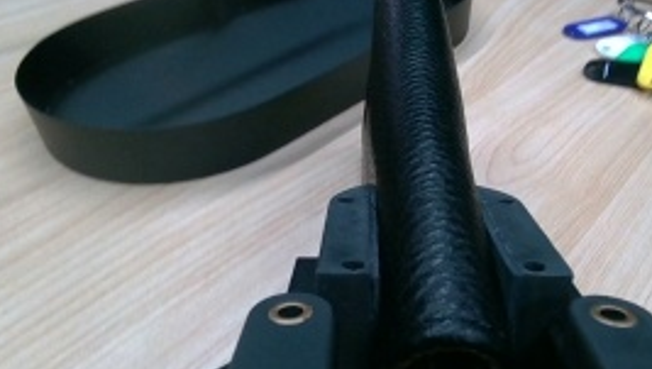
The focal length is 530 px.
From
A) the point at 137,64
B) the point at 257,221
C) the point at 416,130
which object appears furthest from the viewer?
the point at 137,64

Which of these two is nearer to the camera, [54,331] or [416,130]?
[416,130]

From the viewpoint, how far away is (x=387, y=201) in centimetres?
9.4

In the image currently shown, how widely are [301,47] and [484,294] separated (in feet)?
0.983

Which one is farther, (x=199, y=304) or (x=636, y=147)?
(x=636, y=147)

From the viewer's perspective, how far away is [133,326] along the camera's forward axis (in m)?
0.190

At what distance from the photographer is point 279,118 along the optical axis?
0.841 feet

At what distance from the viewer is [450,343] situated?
6.8cm

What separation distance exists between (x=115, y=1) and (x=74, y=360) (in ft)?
1.096

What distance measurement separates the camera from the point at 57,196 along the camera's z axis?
24.8 centimetres

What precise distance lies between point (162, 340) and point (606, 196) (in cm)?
19.2

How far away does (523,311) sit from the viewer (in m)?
0.074

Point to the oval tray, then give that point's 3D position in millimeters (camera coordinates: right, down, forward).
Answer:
[96, 138], at (-98, -20, 237)

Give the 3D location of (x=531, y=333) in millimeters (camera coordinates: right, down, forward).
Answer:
(30, 22, 75)

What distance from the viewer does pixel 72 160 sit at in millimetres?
254

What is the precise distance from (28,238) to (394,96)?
17.9 cm

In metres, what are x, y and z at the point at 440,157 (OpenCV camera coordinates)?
(0.021, -0.005, 0.096)

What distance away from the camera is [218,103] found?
30.4 cm
